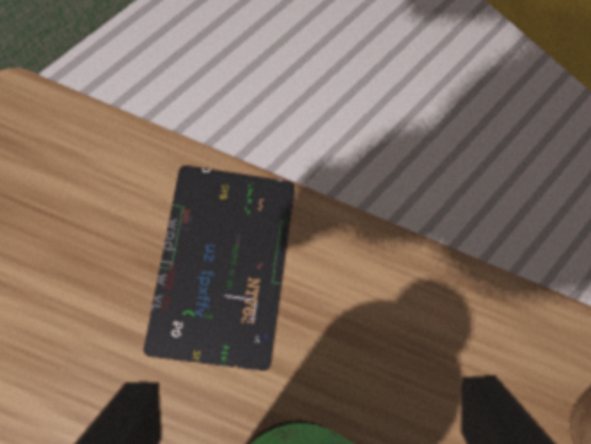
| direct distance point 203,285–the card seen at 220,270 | 10 mm. |
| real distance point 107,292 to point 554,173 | 221 mm. |
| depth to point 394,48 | 292 mm. |
